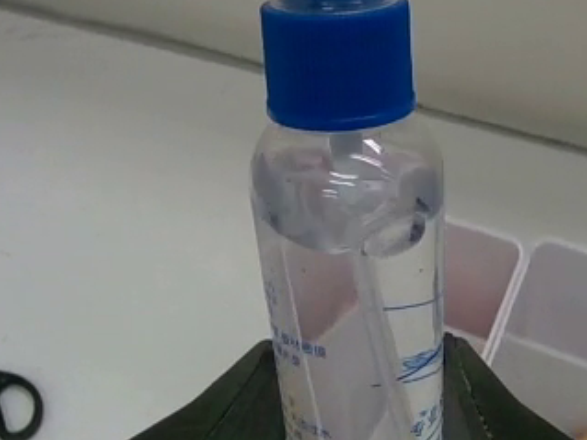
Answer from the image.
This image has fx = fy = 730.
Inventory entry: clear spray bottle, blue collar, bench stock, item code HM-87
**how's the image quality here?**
soft and a bit grainy, dim lighting

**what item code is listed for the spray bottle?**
The listed item code is HM-87.

**The bottle located at <348, 247> nearer to the lens than the spot at <186, 212>? Yes or no?**
Yes.

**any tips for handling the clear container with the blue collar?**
Keep it upright and squeeze gently, since it has liquid inside and the walls look like thin plastic.

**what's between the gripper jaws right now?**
A clear bottle with a blue collar is between the dark jaws.

